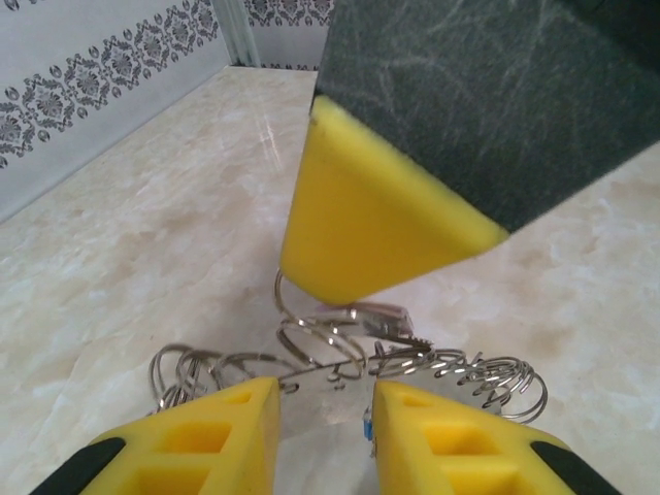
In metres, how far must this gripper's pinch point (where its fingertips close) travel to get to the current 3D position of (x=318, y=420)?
0.162

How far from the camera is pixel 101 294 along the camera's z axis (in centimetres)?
35.0

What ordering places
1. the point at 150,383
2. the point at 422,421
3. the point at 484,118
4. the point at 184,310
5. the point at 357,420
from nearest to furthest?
the point at 484,118
the point at 422,421
the point at 357,420
the point at 150,383
the point at 184,310

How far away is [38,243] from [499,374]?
0.448m

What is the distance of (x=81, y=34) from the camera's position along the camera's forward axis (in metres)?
0.523

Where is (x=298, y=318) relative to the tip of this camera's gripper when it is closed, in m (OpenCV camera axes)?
(-0.018, 0.014, 0.198)

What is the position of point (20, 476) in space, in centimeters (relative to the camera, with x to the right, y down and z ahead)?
(-18.8, 14.0, 24.9)

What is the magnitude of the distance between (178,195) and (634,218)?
1.361 ft

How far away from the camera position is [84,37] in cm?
52.5

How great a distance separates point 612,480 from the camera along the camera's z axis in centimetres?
19.5

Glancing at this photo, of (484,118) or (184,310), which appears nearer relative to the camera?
(484,118)

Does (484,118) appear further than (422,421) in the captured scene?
No

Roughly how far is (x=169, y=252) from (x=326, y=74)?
351 mm

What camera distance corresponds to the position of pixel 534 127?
50 millimetres

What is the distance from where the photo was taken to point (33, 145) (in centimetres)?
50.4

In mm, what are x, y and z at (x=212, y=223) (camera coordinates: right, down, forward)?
(-106, -27, 392)

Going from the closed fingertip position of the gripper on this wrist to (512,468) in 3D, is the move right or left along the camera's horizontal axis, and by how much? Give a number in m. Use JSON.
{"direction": "right", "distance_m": 0.027}

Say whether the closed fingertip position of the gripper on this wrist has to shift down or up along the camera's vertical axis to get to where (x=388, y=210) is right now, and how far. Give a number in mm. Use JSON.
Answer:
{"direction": "up", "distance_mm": 40}

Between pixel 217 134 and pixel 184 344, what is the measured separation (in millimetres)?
312

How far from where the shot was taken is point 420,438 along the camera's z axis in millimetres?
66

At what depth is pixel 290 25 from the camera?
2.181ft

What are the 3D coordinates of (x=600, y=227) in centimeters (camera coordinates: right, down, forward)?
(21.0, -1.8, 30.4)

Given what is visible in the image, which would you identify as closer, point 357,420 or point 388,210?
point 388,210

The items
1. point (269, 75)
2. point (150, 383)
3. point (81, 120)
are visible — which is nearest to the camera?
point (150, 383)

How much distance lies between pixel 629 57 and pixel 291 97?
55.4 cm

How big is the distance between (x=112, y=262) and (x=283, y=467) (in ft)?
0.841

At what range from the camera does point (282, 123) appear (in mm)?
510
